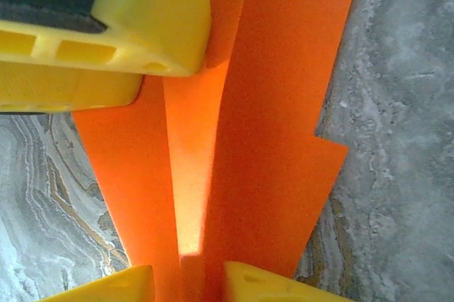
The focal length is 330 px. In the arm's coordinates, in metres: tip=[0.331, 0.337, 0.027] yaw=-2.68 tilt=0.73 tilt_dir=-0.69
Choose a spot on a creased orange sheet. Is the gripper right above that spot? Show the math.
Creased orange sheet: pixel (244, 204)
Where the gripper would land: (188, 279)
Error right in the image ≈ 0.017 m
Error up in the image ≈ 0.021 m
Image right, in the arm's axes = (cos(yaw), sin(yaw)) = (cos(-2.68), sin(-2.68)) = (-0.895, -0.445)
Image up, in the arm's axes = (-sin(yaw), cos(yaw)) = (0.445, -0.895)
Move = error right · image right + error up · image up = 0.017 · (-0.895, -0.445) + 0.021 · (0.445, -0.895) = (-0.006, -0.026) m
Goal = tip + move = (0.331, 0.337) + (-0.006, -0.026) = (0.325, 0.311) m
Length of the move = √((-0.006)² + (-0.026)²) = 0.027 m
Lined up (within 0.02 m)? 0.027 ≥ 0.02, so no
